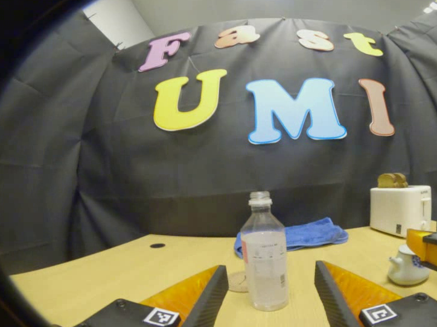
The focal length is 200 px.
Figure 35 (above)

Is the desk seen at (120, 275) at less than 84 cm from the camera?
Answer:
Yes.
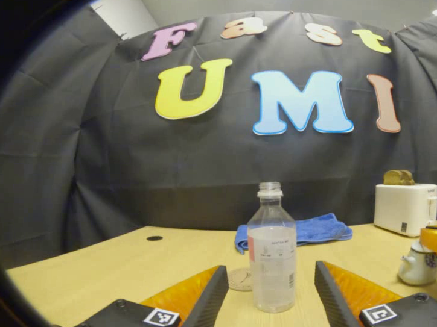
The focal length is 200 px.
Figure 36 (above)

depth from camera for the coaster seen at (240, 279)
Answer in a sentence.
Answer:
The distance from the camera to the coaster seen at (240, 279) comes out to 30.5 cm.
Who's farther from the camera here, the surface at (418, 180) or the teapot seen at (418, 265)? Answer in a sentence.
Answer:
Out of the surface at (418, 180) and the teapot seen at (418, 265), the one further from the camera is the surface at (418, 180).
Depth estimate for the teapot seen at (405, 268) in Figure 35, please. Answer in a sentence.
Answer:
The scene depth at the teapot seen at (405, 268) in Figure 35 is 14.7 cm.
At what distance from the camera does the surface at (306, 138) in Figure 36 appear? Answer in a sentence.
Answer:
Looking through the camera, the surface at (306, 138) in Figure 36 is about 63.6 cm away.
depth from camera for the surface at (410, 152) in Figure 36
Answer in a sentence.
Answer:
The camera sees the surface at (410, 152) in Figure 36 at a depth of 50.2 cm.
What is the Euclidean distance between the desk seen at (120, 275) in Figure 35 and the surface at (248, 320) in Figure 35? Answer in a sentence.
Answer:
Between the desk seen at (120, 275) in Figure 35 and the surface at (248, 320) in Figure 35, the distance is 35.2 cm.
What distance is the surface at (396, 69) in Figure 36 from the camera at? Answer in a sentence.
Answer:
Measured from the camera, the surface at (396, 69) in Figure 36 is 54.8 cm away.
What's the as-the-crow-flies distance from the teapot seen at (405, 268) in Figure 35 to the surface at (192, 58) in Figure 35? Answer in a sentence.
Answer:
The straight-line distance between the teapot seen at (405, 268) in Figure 35 and the surface at (192, 58) in Figure 35 is 119.9 cm.
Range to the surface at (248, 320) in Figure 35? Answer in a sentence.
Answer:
The surface at (248, 320) in Figure 35 is at a depth of 19.1 cm.
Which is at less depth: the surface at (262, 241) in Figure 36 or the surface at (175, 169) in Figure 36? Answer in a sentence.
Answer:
The nearer to the camera, of the surface at (262, 241) in Figure 36 and the surface at (175, 169) in Figure 36, is the surface at (262, 241) in Figure 36.
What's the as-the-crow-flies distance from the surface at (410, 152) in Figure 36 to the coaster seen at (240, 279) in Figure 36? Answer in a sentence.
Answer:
The 3D distance between the surface at (410, 152) in Figure 36 and the coaster seen at (240, 279) in Figure 36 comes to 83.7 cm.
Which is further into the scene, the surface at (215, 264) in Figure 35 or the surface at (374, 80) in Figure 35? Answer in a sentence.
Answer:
Of the surface at (215, 264) in Figure 35 and the surface at (374, 80) in Figure 35, the one with the larger depth is the surface at (374, 80) in Figure 35.
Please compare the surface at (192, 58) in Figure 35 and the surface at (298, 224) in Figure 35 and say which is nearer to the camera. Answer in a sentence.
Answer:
Between the surface at (298, 224) in Figure 35 and the surface at (192, 58) in Figure 35, the nearer to the camera turns out to be the surface at (298, 224) in Figure 35.
